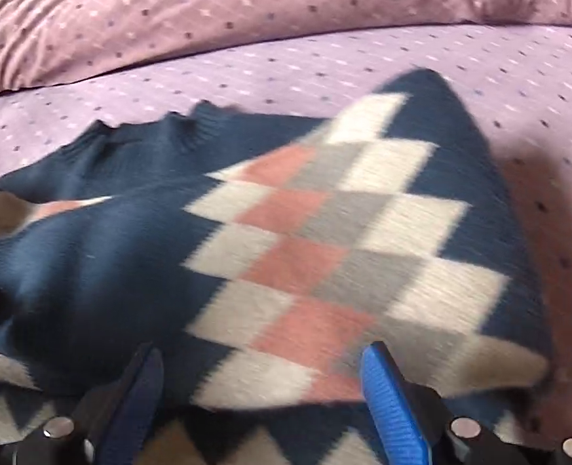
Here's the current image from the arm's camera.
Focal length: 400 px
[request] Based on this photo, what's the distance between pixel (54, 267) and pixel (529, 113)?
Options: 0.428 m | 0.240 m
[reply] 0.428 m
[request] Under 0.5 m from the camera, pixel (93, 254)?
Options: Yes | No
[reply] Yes
[request] closer to camera: pixel (547, 252) or pixel (291, 115)?
Options: pixel (547, 252) | pixel (291, 115)
[reply] pixel (547, 252)
[request] Distance of pixel (513, 363) from the lens?
Options: 0.226 m | 0.147 m
[reply] 0.147 m
[request] in the picture how much farther away pixel (298, 100) is than pixel (54, 267)
Options: 0.080 m | 0.155 m
[reply] 0.155 m
